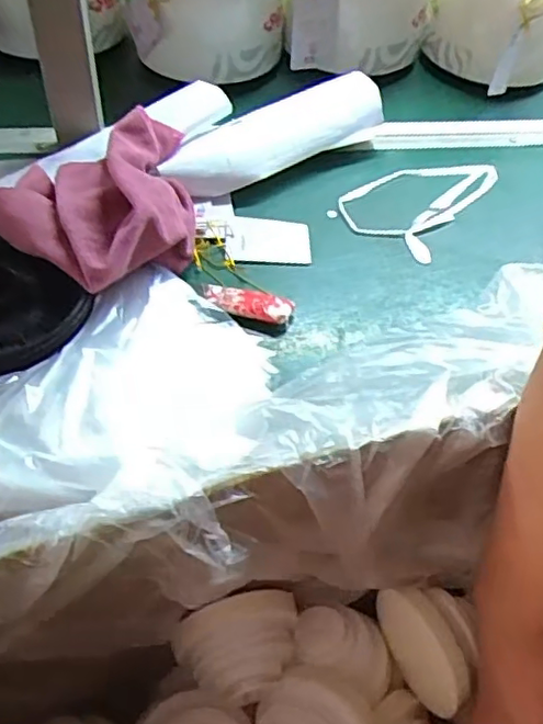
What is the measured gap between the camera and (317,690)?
0.438 m

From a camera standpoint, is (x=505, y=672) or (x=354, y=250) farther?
(x=354, y=250)

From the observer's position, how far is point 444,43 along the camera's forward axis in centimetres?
73.4

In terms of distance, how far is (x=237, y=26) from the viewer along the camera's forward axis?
73.4 centimetres

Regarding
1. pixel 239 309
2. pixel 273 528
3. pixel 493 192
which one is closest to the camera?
pixel 273 528

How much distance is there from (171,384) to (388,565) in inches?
7.61

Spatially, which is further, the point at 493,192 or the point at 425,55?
the point at 425,55

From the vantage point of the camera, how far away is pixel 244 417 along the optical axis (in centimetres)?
33.8

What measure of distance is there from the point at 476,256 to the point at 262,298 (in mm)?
197

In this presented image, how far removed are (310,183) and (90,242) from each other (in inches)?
8.93

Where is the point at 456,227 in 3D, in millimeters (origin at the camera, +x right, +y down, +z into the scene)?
(163, -119, 577)

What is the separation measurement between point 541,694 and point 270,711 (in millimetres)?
166

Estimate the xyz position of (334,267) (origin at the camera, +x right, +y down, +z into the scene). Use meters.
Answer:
(0.051, -0.078, 0.538)

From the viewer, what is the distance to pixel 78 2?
49.8 centimetres

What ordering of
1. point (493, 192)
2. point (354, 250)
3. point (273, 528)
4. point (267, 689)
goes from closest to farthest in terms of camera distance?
point (273, 528) → point (267, 689) → point (354, 250) → point (493, 192)

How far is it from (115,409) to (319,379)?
5.34 inches

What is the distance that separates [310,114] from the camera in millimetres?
612

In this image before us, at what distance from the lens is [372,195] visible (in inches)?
23.52

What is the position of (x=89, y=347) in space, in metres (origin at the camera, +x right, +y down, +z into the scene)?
(-0.123, -0.010, 0.444)

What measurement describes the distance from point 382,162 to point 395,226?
0.311ft

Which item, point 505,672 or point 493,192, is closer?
point 505,672

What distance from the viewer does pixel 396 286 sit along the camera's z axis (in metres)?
0.530

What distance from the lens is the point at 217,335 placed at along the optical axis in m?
0.473
